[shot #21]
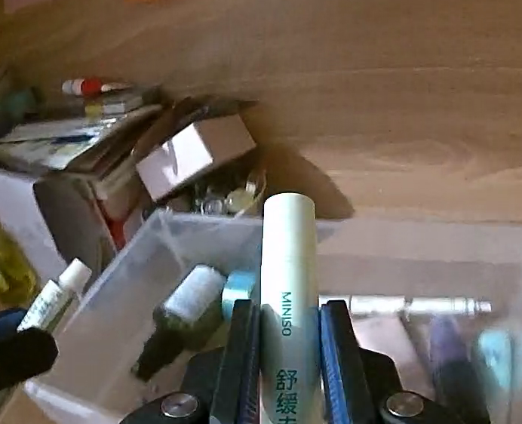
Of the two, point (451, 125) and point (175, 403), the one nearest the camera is point (175, 403).
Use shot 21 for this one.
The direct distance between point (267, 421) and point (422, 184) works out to thirty centimetres.
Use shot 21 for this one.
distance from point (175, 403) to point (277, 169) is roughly thirty-four centimetres
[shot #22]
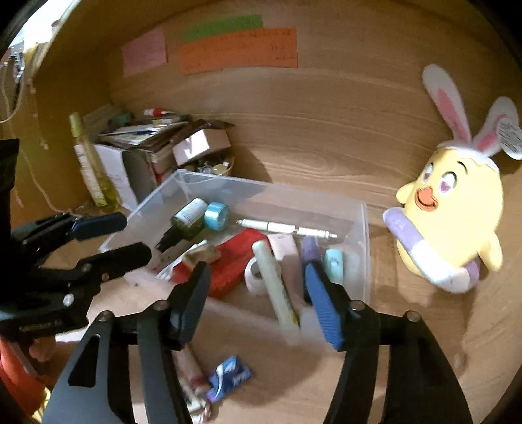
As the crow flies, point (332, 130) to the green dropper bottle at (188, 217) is twenty-four centimetres.
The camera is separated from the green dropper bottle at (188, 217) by twenty-five centimetres.
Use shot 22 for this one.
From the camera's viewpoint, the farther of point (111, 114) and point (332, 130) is point (111, 114).
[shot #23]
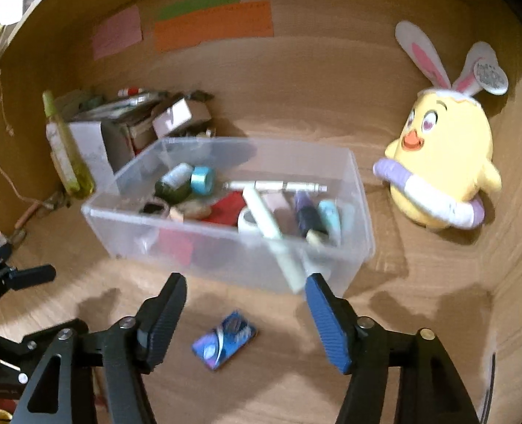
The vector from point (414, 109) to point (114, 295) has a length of forty-one centimetres.
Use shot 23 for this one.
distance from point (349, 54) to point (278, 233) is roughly twenty-eight centimetres
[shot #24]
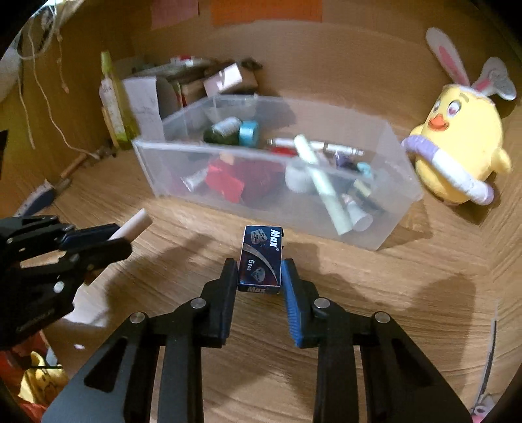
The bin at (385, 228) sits fourteen centimetres from the camera.
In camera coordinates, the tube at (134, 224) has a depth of fourteen centimetres.
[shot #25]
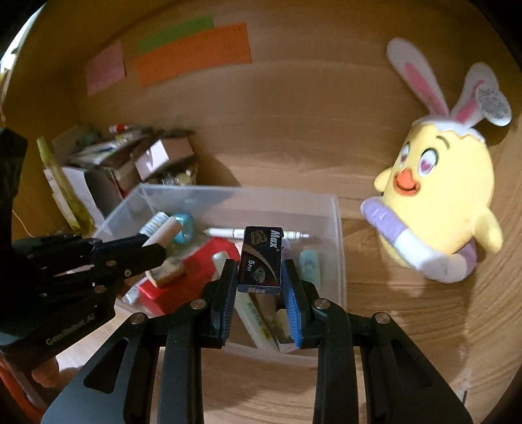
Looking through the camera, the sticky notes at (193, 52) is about twenty-one centimetres away.
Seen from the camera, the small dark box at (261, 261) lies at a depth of thirteen centimetres.
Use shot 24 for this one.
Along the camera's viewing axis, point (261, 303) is fourteen centimetres out.
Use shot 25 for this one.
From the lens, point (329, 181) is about thirty centimetres away.
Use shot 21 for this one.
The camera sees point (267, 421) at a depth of ten centimetres.
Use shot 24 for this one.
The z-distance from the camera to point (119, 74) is twenty-seven centimetres.
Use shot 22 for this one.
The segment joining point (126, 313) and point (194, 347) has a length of ten centimetres.
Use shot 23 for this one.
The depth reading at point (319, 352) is fifteen centimetres.
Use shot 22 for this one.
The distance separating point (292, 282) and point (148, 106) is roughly forty-four centimetres.
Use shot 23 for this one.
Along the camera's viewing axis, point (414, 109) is twenty-two centimetres out.
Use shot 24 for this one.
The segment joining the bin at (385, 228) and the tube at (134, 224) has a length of twenty centimetres.
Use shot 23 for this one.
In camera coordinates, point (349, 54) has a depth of twenty-five centimetres.
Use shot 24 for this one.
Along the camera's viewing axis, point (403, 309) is twelve centimetres out.
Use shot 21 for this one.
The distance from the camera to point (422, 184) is thirty-six centimetres.
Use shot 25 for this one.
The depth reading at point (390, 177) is twenty centimetres.
